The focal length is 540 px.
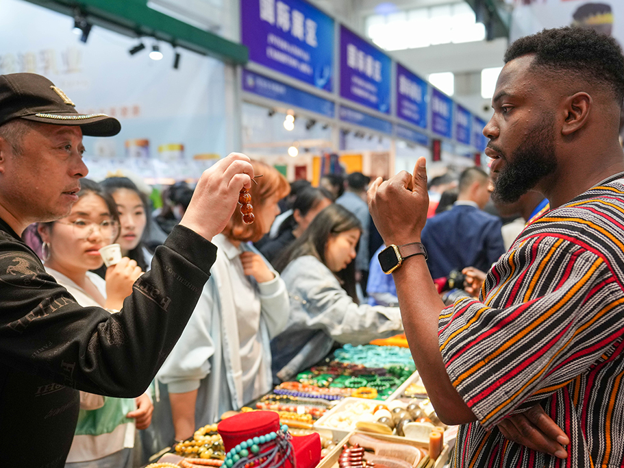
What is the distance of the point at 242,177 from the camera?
1146 mm

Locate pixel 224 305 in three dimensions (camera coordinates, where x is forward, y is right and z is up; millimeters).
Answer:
(2455, -397, -322)

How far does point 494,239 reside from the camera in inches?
171

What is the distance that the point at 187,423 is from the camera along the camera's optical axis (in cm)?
239

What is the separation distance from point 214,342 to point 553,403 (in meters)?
1.69

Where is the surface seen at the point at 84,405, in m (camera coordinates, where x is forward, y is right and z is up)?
(1.85, -0.77, -0.58)

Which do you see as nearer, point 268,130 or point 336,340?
point 336,340

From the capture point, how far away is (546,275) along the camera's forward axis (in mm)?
931

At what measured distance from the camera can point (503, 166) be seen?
1151 mm

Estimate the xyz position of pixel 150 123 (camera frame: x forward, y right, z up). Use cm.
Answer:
(643, -191, 131)

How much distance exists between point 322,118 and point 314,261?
4920 millimetres

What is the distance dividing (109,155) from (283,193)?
168 inches

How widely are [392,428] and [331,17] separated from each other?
687 cm

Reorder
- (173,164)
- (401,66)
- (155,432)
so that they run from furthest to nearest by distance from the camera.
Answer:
(401,66) > (173,164) > (155,432)

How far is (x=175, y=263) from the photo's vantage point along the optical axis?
1052 mm

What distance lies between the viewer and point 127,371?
3.34 feet

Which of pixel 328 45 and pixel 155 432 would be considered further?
pixel 328 45

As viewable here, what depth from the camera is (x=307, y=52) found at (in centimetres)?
705

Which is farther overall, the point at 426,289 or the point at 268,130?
the point at 268,130

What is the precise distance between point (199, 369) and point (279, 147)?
5779mm

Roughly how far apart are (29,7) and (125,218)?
462cm

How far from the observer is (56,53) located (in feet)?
20.8

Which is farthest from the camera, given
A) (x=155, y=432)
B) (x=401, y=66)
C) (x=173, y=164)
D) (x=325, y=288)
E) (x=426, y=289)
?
(x=401, y=66)
